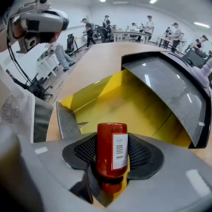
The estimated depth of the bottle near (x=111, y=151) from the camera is 7.1 cm.
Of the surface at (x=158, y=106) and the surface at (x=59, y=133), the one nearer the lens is the surface at (x=158, y=106).
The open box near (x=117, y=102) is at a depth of 14.5 cm.
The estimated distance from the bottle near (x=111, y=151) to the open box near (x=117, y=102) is 10.3 cm.
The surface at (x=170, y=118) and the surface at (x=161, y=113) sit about 2.8 cm from each other.
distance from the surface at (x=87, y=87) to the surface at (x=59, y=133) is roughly 14.3 cm
